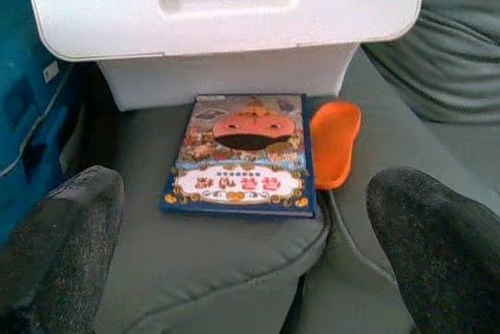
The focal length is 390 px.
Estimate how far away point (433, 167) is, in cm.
42.8
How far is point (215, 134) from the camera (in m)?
0.42
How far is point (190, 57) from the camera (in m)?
0.45
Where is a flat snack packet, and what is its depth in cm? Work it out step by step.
Pixel: (244, 159)
Edge pixels: (179, 149), (310, 156)
Span in the image = sqrt((310 - 179)^2 + (156 - 149)^2) = 131 px
Actual span: about 13.4 cm
Depth = focal length * actual span / span in the image = 390 * 13.4 / 131 = 39.9 cm
